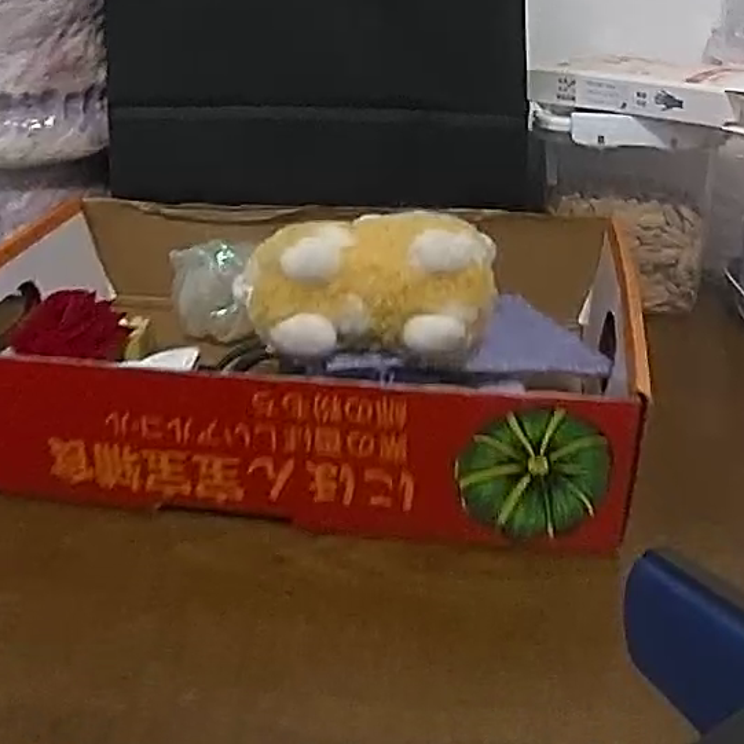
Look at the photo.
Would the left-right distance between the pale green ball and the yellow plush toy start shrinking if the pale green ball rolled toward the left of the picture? no
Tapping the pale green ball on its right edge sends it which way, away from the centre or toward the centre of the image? away from the centre
